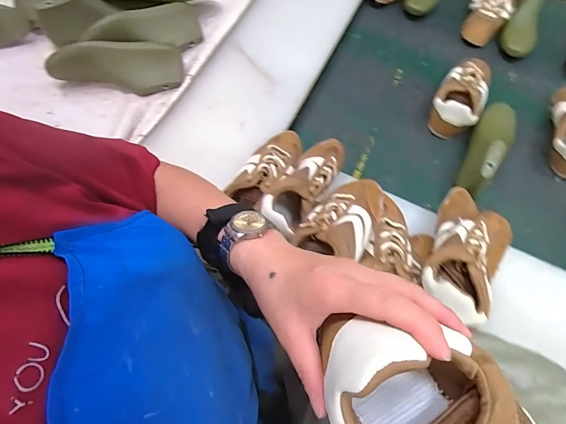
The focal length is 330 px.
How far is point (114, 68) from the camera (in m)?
0.62
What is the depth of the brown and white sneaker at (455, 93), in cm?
77.2
